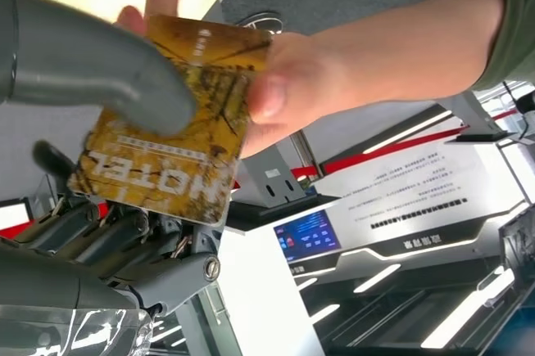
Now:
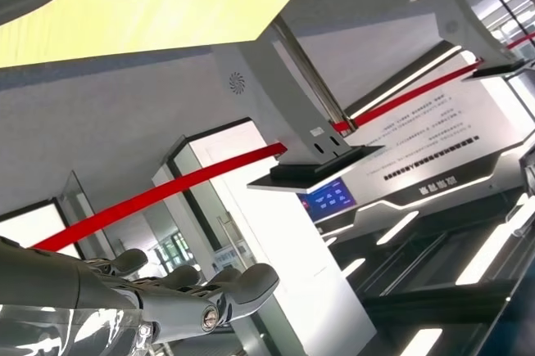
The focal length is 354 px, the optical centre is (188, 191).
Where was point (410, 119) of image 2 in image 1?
[403, 171]
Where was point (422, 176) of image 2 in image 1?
[408, 230]
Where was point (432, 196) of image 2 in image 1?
[415, 251]
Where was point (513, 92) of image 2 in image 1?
[505, 161]
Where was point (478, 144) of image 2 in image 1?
[466, 207]
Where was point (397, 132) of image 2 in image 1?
[389, 183]
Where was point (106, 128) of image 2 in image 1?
[84, 137]
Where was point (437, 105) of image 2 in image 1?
[430, 162]
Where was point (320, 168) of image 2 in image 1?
[267, 212]
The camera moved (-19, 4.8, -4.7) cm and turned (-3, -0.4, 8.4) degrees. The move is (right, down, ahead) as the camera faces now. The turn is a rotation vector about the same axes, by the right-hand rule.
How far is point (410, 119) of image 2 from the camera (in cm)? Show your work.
Match in image 1: (403, 171)
Lens distortion: small
Corrected for the turn = (403, 171) rotated by (3, 0.4, -8.4) degrees = (401, 120)
Shift in x = 401 - 410 = -9 px, too small to triangulate
Depth by eye ~ 585.4 cm
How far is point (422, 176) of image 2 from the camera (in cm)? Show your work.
Match in image 1: (408, 230)
Lens distortion: small
Corrected for the turn = (408, 230) rotated by (3, 0.4, -8.4) degrees = (413, 179)
Shift in x = 413 - 422 = -9 px, too small to triangulate
Depth by eye ~ 580.4 cm
